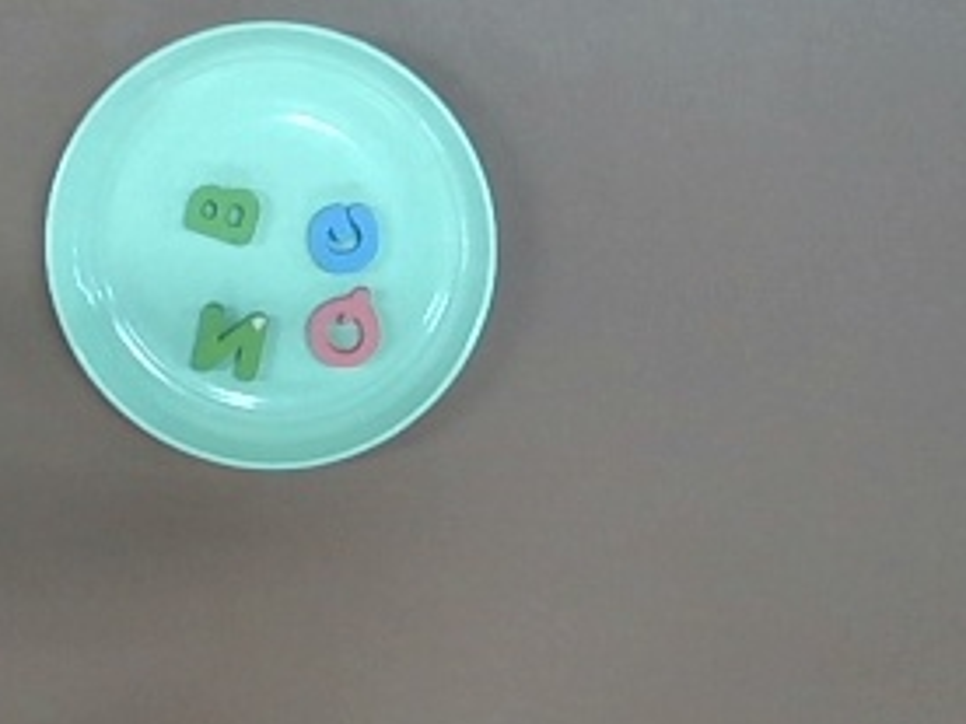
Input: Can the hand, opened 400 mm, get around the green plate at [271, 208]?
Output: yes
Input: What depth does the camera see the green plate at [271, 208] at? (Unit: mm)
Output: 614
